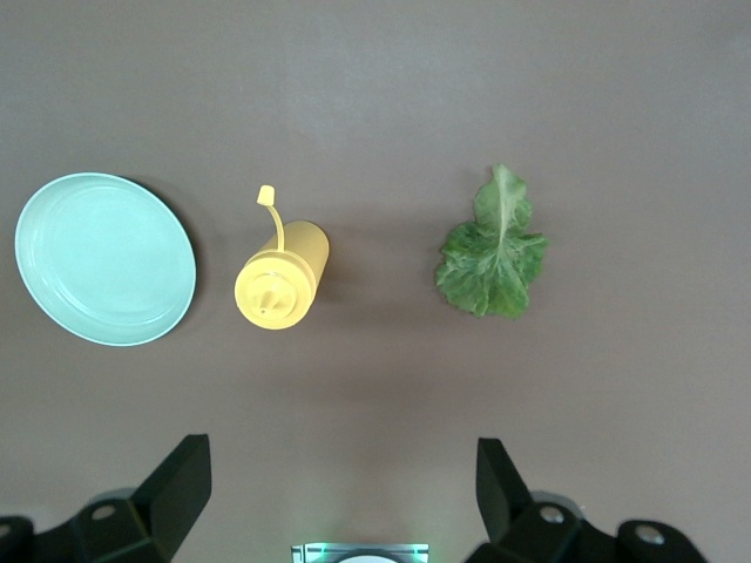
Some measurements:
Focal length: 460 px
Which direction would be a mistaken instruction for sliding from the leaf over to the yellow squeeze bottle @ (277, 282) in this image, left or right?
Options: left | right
right
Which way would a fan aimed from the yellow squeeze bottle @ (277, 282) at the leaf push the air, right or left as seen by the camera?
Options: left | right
right
